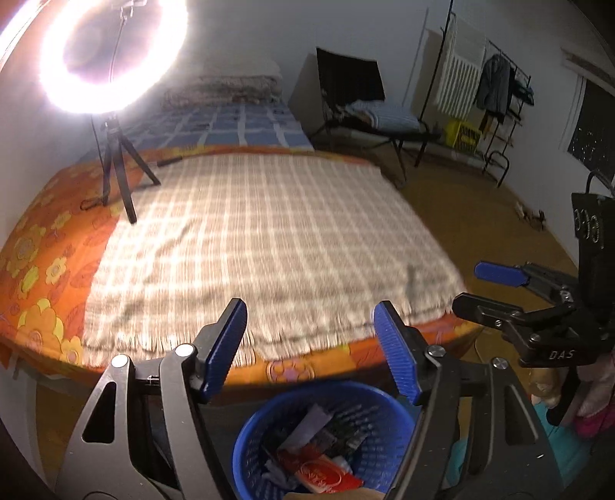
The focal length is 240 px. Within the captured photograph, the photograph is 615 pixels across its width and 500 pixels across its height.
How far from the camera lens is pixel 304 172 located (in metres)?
0.576

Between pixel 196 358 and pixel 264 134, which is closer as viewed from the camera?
pixel 196 358

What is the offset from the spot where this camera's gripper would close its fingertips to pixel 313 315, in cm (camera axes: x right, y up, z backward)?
(0.7, -5.8, -16.7)

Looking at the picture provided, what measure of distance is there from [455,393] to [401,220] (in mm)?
495

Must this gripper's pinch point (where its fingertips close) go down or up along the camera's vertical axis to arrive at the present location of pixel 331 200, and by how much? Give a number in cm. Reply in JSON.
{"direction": "up", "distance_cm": 12.8}

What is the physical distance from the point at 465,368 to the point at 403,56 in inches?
91.59

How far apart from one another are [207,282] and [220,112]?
3.575 feet

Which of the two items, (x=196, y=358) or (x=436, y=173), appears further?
(x=436, y=173)

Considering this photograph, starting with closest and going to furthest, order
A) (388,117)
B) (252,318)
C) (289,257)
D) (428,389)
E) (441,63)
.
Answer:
(428,389) < (252,318) < (289,257) < (388,117) < (441,63)

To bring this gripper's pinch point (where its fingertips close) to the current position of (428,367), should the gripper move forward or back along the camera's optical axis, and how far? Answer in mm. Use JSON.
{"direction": "back", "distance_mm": 60}

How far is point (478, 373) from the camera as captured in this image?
63mm

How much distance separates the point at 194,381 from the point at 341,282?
289mm

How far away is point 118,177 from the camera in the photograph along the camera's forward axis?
30.8 centimetres

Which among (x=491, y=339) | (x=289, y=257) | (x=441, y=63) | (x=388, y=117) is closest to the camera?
(x=289, y=257)

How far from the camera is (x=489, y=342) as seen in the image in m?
0.630

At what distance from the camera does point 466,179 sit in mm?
1860

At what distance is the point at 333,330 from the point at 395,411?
157mm

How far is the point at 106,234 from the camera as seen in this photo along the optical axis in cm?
31.8

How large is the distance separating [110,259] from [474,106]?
2.785 metres

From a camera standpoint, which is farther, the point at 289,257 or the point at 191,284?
the point at 289,257

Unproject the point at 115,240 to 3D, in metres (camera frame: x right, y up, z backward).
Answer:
(-0.332, 0.007, -0.310)

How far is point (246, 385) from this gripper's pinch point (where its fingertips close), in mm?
166

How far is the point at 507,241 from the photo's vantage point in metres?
1.228

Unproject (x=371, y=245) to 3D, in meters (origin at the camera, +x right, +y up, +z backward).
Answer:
(0.112, -0.003, -0.418)

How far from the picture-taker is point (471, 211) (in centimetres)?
138.0

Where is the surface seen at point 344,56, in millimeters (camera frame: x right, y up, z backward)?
(275, 1420, -1370)

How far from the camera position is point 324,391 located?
0.920 ft
